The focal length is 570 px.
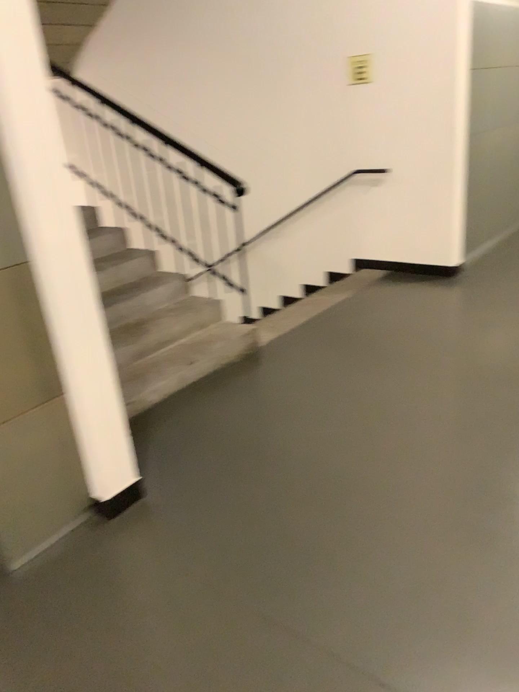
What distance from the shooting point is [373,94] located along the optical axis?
4711 mm

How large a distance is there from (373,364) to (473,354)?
600 mm

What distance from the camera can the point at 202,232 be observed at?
13.3 feet

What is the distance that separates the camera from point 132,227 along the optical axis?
14.1ft

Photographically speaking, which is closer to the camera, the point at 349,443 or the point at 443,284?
the point at 349,443

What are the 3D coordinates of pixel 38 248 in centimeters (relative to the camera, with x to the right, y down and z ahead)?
(-75, -30, 195)

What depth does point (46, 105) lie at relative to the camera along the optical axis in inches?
70.9

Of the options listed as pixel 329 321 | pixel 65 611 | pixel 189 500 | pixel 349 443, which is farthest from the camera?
pixel 329 321

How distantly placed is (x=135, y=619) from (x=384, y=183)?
13.5ft

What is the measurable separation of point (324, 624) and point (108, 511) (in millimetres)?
1010

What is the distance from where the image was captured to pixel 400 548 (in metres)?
2.02

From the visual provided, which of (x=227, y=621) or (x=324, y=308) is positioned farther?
(x=324, y=308)

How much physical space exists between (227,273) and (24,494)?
2.26m

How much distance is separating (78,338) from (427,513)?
1459mm

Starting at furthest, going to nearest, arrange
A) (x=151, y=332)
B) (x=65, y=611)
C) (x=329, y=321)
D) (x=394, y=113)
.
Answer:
1. (x=394, y=113)
2. (x=329, y=321)
3. (x=151, y=332)
4. (x=65, y=611)

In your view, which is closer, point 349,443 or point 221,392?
point 349,443

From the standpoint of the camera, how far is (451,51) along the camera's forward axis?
427cm

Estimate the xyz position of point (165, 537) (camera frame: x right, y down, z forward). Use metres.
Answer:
(-0.36, 0.76, 2.19)

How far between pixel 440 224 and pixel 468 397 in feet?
7.47

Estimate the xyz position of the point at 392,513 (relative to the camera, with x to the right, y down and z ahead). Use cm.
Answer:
(51, 67, 219)

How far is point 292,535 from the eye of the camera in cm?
214

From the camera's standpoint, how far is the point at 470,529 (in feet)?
6.80

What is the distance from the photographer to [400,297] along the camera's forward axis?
14.8ft
